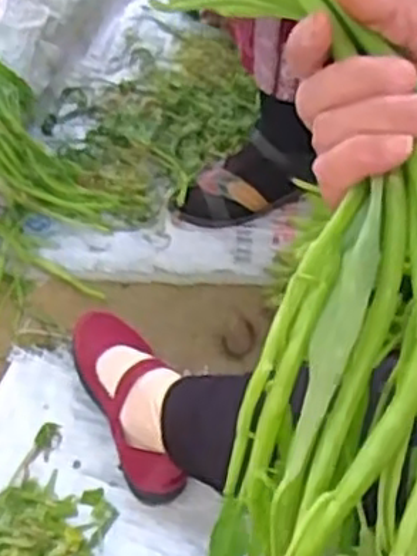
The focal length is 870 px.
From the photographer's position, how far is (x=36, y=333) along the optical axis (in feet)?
3.311

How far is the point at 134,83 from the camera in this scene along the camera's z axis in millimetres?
1299

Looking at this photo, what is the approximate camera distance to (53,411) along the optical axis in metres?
0.928

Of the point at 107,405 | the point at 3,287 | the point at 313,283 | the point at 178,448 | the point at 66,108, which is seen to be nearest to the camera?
the point at 313,283

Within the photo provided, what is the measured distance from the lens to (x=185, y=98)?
1.258 metres

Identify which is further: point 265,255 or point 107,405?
point 265,255

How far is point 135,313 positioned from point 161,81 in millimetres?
448

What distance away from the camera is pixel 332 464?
0.348 metres

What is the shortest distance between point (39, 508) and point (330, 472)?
563mm

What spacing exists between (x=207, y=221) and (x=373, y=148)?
2.548ft

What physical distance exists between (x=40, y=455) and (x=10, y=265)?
28.1cm

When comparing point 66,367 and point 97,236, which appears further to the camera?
point 97,236

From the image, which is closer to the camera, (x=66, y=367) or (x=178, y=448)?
(x=178, y=448)

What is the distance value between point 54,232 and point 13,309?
131 millimetres

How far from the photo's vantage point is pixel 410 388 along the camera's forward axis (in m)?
0.321

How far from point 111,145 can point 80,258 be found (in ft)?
0.669

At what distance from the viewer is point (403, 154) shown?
32.9 cm

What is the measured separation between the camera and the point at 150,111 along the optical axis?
125.0cm

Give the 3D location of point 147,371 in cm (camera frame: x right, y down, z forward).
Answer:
(-6.1, 9.4, 86.2)

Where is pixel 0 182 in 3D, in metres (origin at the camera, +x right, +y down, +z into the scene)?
(-0.251, -0.115, 1.055)

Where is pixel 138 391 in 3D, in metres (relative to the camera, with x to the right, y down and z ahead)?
(-0.068, 0.111, 0.842)

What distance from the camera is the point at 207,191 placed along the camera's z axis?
3.626ft

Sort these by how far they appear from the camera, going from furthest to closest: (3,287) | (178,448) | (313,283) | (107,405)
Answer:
(3,287) → (107,405) → (178,448) → (313,283)
